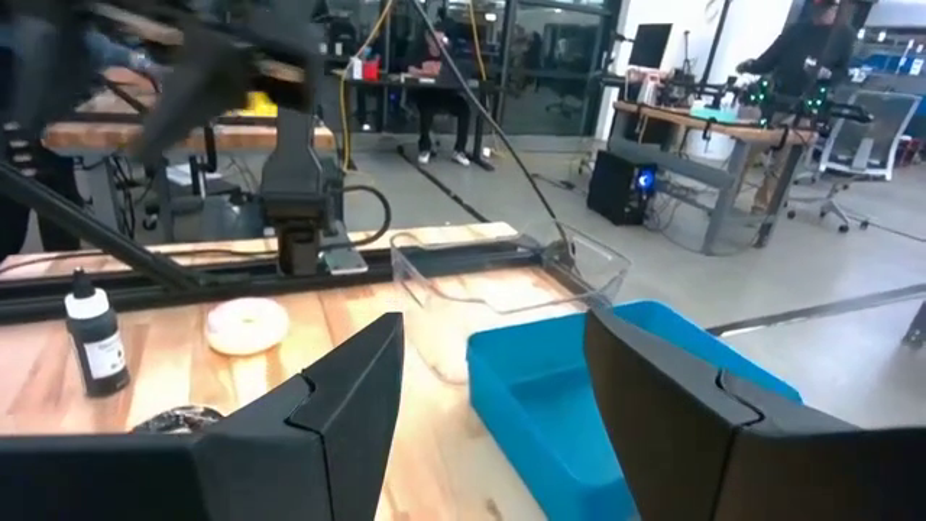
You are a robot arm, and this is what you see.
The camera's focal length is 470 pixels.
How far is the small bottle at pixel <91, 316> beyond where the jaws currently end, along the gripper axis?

249 mm

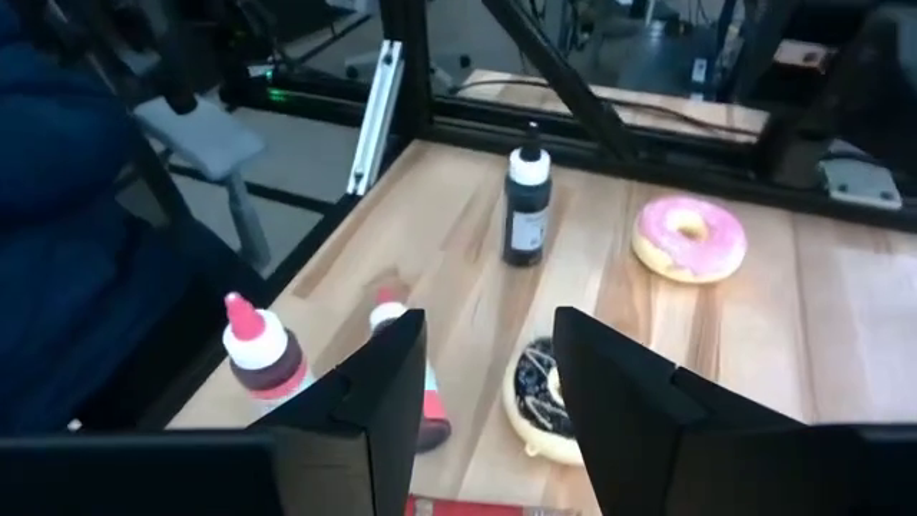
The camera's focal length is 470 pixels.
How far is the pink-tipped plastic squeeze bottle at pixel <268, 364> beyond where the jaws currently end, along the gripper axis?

96 mm

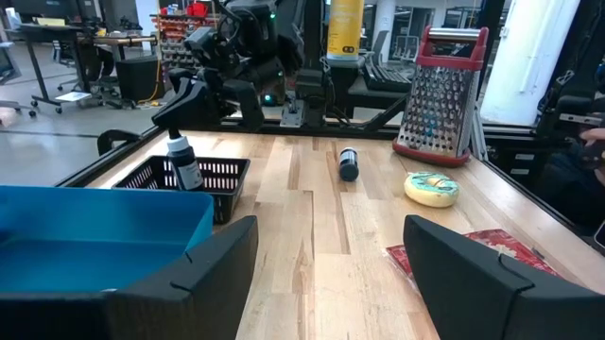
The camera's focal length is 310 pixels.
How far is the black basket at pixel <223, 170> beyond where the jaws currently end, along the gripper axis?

345 mm

